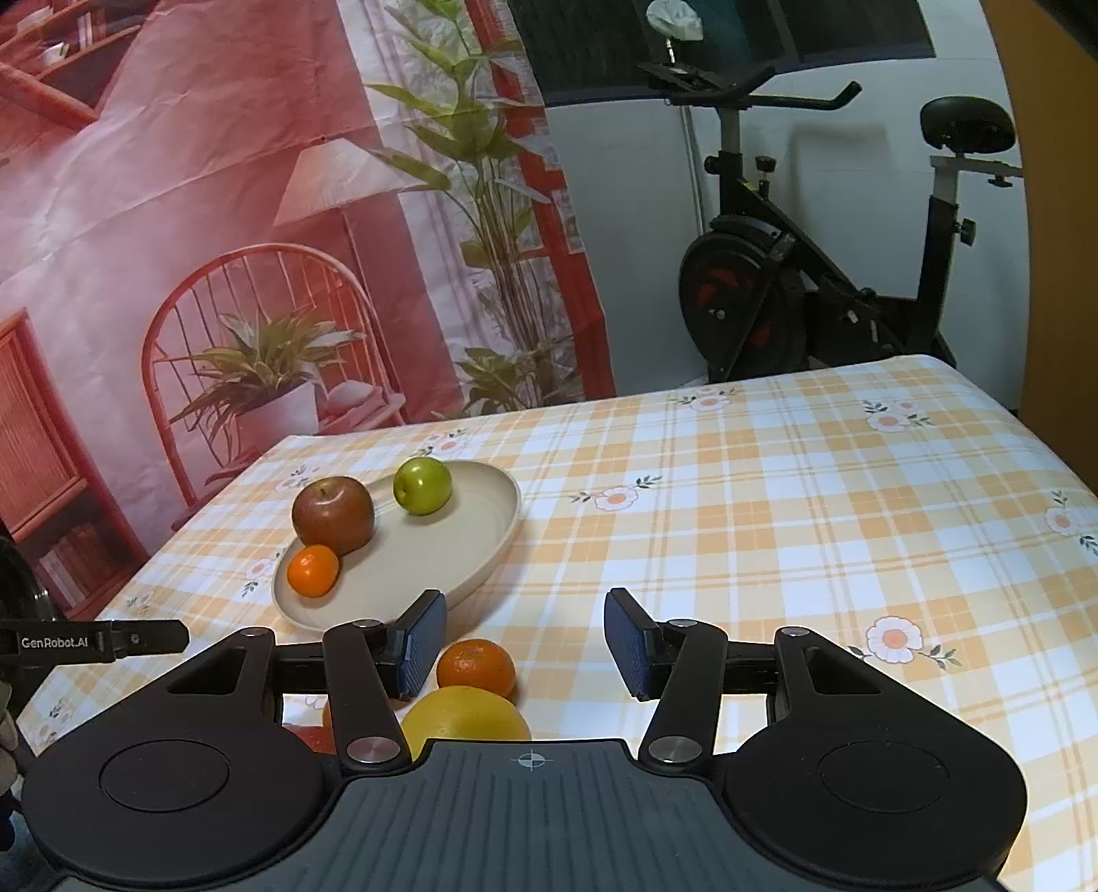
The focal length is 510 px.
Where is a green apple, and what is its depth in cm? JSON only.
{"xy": [421, 485], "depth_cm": 39.2}
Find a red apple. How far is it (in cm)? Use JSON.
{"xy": [333, 514], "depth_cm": 36.5}
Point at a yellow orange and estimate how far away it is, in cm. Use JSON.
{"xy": [466, 717], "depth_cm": 17.8}
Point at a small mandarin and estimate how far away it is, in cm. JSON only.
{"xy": [313, 570], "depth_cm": 34.0}
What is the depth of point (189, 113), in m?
0.510
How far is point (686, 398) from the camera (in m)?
0.481
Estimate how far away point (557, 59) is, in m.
1.230
